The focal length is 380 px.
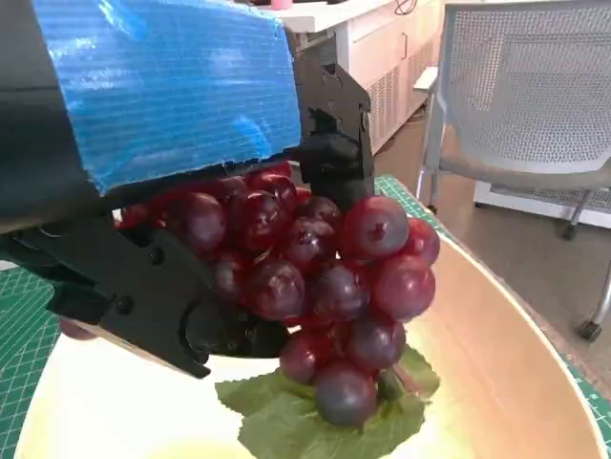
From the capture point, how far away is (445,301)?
23.7 centimetres

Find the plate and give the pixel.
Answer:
[496,383]

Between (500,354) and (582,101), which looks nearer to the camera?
(500,354)

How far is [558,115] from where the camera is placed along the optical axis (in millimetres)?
876

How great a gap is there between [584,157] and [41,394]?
3.641 feet

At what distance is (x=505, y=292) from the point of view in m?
0.201

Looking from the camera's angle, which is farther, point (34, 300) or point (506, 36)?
point (506, 36)

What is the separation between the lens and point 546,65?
2.749 feet

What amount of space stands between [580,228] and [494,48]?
87.9 centimetres

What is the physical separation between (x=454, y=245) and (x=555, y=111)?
86.2 centimetres

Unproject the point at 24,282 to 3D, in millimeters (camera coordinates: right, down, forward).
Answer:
(-254, 46, 337)

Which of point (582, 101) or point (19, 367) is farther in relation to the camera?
point (582, 101)

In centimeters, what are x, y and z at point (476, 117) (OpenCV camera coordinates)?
(44.9, -29.8, 96.8)

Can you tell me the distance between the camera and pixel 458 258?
22.9 centimetres

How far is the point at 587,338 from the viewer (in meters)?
0.996

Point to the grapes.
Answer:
[315,277]

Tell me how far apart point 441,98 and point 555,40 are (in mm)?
266

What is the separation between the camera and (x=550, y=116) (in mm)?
886

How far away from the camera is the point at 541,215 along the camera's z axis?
4.812 feet
